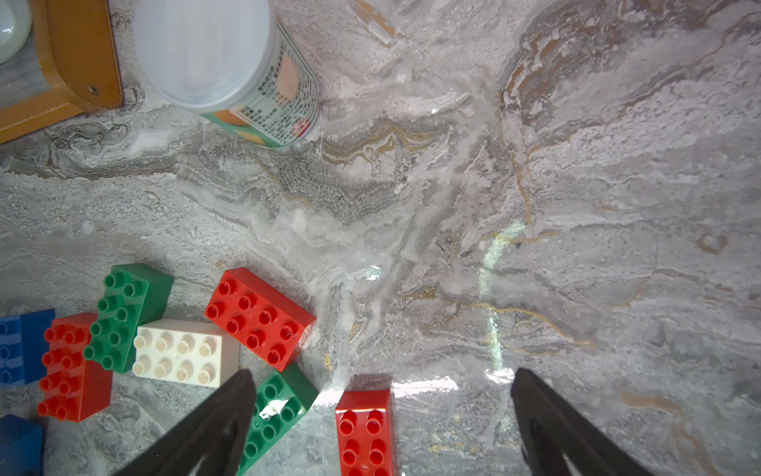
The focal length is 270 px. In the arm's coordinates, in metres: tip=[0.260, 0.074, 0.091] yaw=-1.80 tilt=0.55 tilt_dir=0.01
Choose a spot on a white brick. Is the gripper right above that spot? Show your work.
White brick: at (186, 352)
Going straight down, the gripper lands at: (399, 325)
Offset right in the picture ≈ -0.136 m
Offset up in the picture ≈ -0.017 m
Picture right, in the arm's axes = (cos(yaw), sin(yaw)) = (cos(-1.80), sin(-1.80)) = (-0.227, -0.974)
Picture up, in the arm's axes = (-sin(yaw), cos(yaw)) = (0.974, -0.227)
Move = offset right * picture right + offset up * picture up = -0.136 * (-0.227, -0.974) + (-0.017) * (0.974, -0.227) = (0.014, 0.136) m
Goal = tip + move = (0.260, 0.074) + (0.014, 0.136) = (0.274, 0.210) m
Length of the move = sqrt(0.014^2 + 0.136^2) = 0.137 m
Lined up (within 0.02 m)? 0.137 >= 0.02, so no
